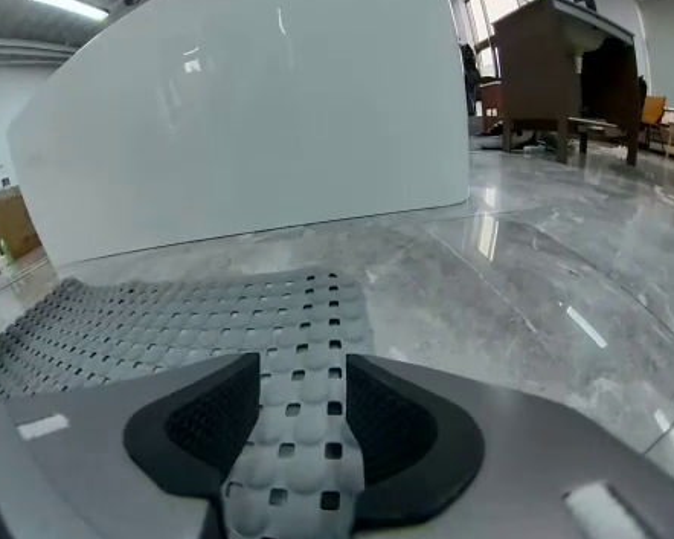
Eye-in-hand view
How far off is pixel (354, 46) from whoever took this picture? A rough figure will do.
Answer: 269 millimeters
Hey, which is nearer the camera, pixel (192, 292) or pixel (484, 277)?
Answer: pixel (484, 277)
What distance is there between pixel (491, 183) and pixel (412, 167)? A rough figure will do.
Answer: 311 millimeters
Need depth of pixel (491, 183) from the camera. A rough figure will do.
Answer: 529 millimeters
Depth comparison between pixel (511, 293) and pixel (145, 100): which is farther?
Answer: pixel (145, 100)
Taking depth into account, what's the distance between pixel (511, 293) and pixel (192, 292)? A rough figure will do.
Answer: 360 millimeters
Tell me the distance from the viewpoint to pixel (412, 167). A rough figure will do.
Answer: 380 millimeters
